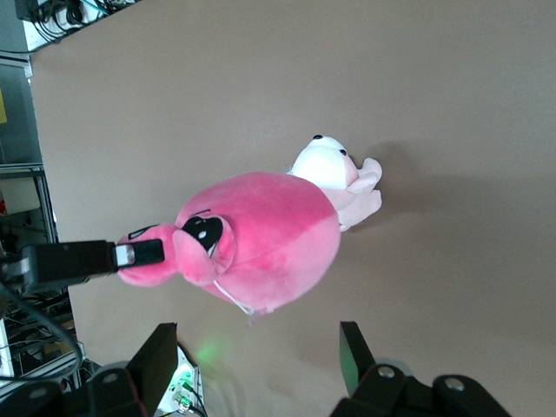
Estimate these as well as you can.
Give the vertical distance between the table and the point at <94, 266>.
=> 17.7 inches
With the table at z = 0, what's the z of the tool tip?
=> 18.4 inches
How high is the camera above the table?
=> 23.0 inches
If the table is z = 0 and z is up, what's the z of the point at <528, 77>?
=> 0.0 inches
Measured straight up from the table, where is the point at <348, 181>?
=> 5.5 inches
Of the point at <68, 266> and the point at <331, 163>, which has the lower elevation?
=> the point at <331, 163>
